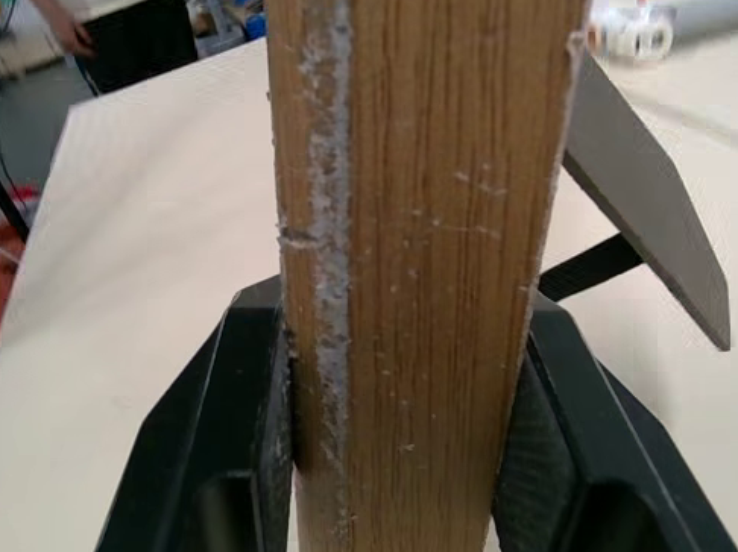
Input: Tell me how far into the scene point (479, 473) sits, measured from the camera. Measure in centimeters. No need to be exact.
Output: 7 centimeters
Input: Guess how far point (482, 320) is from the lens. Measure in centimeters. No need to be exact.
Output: 6 centimeters
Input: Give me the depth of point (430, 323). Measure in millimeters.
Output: 64 millimeters
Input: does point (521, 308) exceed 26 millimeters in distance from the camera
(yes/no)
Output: yes
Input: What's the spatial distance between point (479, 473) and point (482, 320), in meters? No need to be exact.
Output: 0.02 meters
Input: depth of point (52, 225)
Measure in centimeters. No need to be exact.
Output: 41 centimeters
